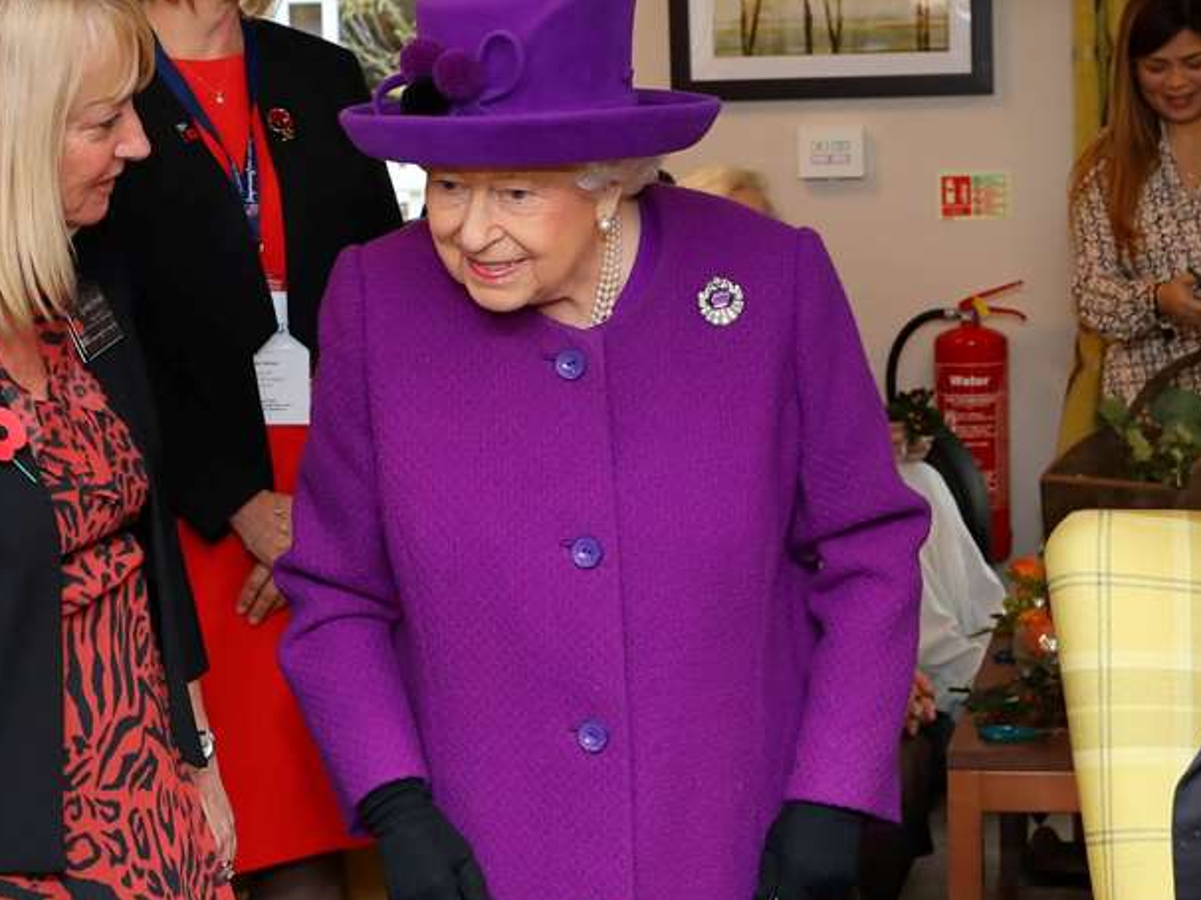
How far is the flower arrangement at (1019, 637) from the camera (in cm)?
379.3
